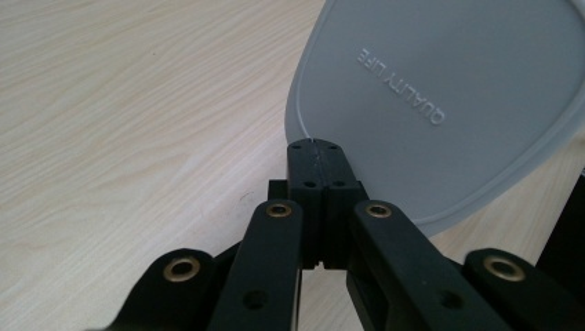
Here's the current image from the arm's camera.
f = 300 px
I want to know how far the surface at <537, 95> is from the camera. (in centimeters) Approximately 8.4 centimeters.
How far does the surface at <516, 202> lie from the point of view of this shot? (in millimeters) The depth is 236 millimeters.
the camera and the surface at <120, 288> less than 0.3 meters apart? Yes
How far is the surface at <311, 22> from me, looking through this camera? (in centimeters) I'd estimate 34.4 centimeters.
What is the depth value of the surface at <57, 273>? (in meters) About 0.186 meters.
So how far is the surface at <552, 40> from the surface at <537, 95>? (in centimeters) Straight line: 1.6 centimeters.
